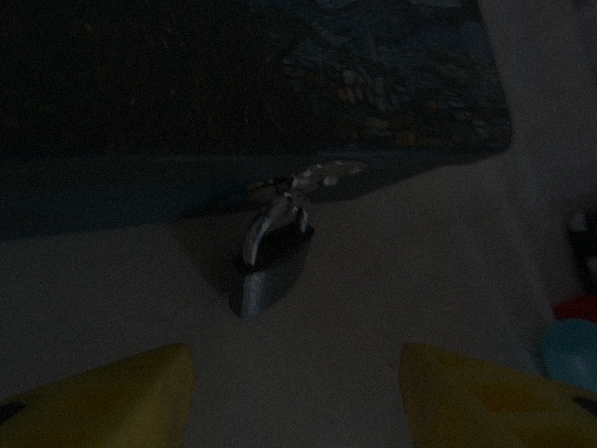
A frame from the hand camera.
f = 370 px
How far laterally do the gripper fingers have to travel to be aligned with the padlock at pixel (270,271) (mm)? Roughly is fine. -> left 8 mm
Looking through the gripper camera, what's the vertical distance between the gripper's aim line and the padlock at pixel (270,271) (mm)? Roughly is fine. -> up 9 mm
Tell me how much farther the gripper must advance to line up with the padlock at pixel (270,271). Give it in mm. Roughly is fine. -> 30 mm
